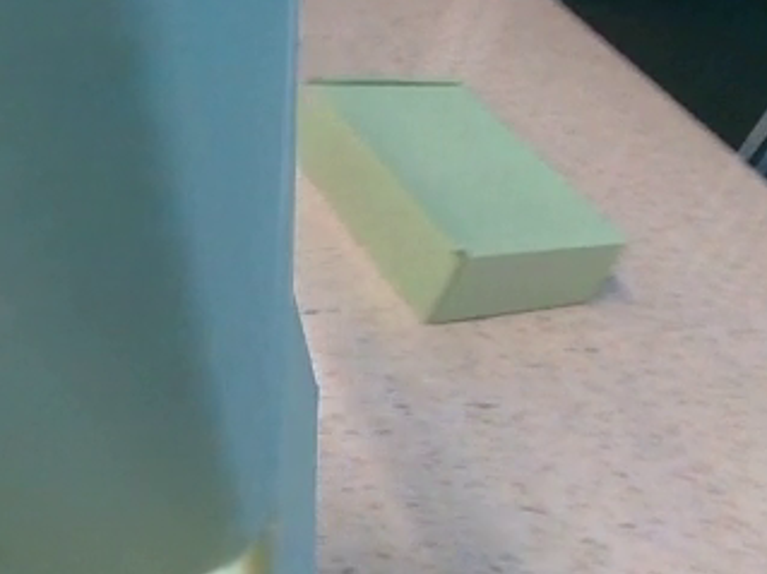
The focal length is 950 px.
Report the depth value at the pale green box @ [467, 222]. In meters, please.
0.432 m
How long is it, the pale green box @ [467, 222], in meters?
0.170 m
